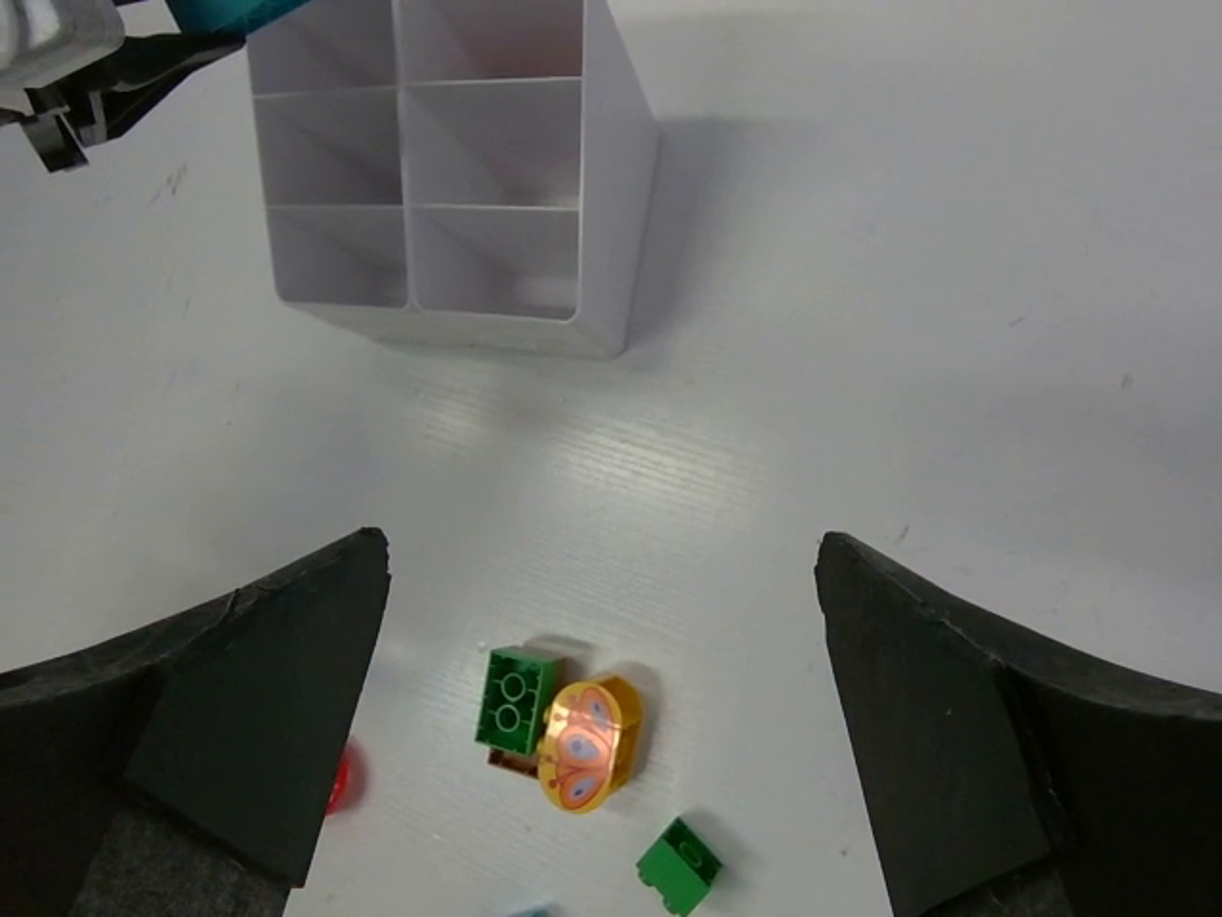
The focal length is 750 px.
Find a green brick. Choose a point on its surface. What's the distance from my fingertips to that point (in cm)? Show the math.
Where the fingertips would meet: at (599, 548), depth ≈ 14.9 cm
Green brick: at (524, 677), depth ≈ 38.3 cm
Forward = object depth - fingertip depth = 38.3 - 14.9 = 23.4 cm
Right of the fingertips ≈ -4.7 cm
Down from the fingertips ≈ 9.5 cm
Total distance = √(forward² + right² + down²) = √(23.4² + (-4.7)² + 9.5²) = 25.7 cm
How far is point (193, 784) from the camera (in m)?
0.085
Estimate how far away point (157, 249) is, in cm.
56.2
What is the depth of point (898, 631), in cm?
10.5
